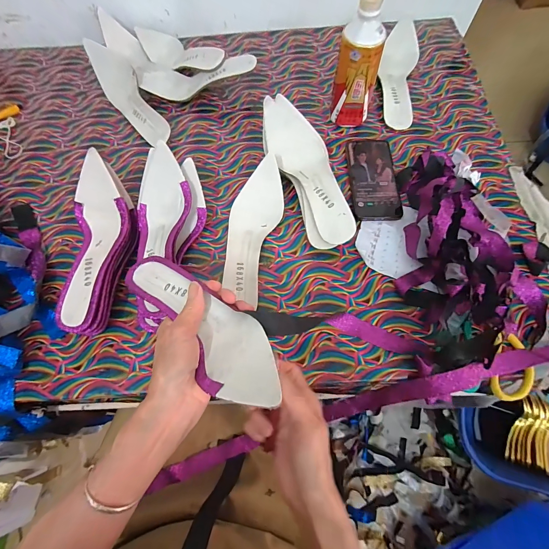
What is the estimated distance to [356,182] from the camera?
0.507 m

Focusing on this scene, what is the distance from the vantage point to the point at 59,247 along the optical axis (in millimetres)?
481

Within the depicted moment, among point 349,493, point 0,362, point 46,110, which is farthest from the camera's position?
point 349,493

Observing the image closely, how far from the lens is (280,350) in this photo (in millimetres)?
406

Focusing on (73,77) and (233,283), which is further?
(73,77)

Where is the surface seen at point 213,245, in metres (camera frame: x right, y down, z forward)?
(-0.096, -0.047, 0.474)

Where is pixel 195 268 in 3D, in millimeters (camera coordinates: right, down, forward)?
(-120, -10, 456)

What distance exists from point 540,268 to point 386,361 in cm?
26.8

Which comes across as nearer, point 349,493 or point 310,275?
point 310,275

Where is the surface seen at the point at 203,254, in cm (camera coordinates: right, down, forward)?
(-11.2, -3.1, 46.6)

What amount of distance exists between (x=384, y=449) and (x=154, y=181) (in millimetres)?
1000

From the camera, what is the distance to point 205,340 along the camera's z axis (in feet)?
1.021

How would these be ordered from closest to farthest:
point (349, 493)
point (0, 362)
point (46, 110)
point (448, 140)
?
point (0, 362)
point (448, 140)
point (46, 110)
point (349, 493)

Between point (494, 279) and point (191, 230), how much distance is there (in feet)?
1.442

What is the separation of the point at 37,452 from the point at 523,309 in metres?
0.853

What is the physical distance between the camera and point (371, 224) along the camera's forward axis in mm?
475

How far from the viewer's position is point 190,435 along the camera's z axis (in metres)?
0.471

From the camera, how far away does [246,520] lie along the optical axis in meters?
0.405

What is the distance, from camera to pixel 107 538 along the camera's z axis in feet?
0.905

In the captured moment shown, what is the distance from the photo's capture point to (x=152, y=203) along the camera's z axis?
1.502 ft

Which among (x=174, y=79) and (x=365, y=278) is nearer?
(x=365, y=278)

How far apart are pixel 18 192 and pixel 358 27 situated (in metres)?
0.622

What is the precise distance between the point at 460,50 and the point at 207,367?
81.9 cm
